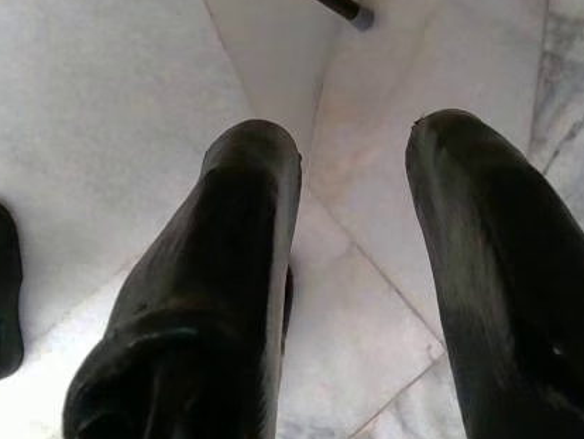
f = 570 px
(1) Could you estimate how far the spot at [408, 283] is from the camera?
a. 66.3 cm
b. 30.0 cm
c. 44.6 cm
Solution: a
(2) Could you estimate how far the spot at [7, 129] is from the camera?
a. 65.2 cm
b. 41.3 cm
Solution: a
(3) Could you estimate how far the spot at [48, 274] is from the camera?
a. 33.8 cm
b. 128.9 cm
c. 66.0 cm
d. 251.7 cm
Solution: c
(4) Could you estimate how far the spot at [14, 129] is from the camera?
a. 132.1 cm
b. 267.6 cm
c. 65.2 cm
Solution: c
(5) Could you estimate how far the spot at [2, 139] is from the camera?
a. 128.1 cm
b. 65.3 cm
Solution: b
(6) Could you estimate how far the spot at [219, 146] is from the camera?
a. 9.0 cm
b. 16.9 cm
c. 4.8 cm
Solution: a
